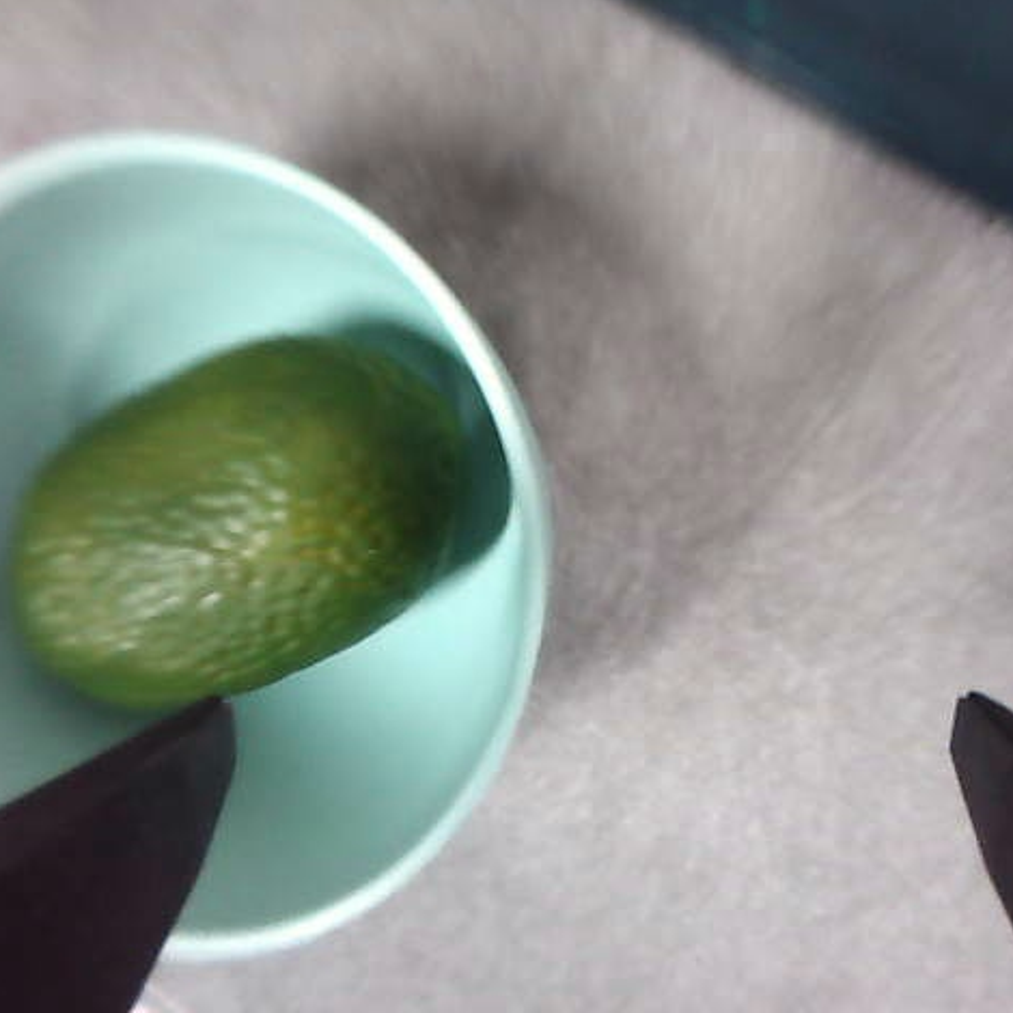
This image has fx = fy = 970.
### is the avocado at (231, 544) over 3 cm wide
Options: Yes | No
Yes

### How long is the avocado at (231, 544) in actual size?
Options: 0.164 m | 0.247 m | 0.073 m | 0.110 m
0.073 m

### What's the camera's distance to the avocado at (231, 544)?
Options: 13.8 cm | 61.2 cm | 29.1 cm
13.8 cm

